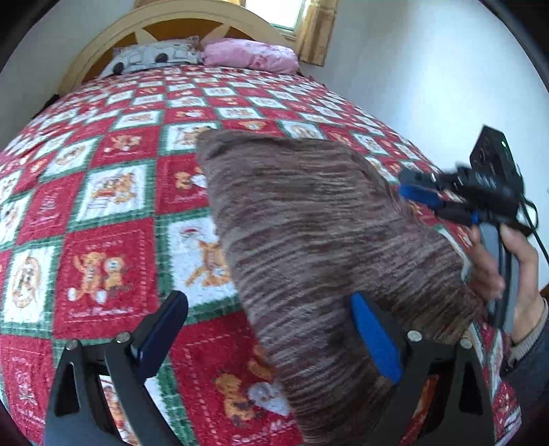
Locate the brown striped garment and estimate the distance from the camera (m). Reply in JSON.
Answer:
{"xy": [319, 240], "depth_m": 0.129}

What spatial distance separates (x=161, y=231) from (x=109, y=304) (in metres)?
0.071

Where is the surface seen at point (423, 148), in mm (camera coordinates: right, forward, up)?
(1132, 1129, 625)

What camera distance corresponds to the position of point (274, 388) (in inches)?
3.92

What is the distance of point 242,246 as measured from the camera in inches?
4.85

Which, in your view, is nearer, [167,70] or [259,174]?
[259,174]

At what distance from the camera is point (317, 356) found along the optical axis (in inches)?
3.54

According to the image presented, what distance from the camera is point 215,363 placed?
0.341ft

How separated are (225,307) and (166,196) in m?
0.116

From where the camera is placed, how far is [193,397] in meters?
0.086

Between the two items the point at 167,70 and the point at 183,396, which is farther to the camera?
the point at 167,70

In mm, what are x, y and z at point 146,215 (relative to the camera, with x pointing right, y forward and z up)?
(-104, 158, 16)

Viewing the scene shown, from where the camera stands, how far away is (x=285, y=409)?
0.299 ft

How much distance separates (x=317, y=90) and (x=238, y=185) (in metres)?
0.921

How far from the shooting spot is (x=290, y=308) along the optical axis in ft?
0.332

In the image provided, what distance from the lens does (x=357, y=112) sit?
636 millimetres

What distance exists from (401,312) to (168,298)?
144mm

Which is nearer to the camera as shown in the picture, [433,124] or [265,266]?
[265,266]
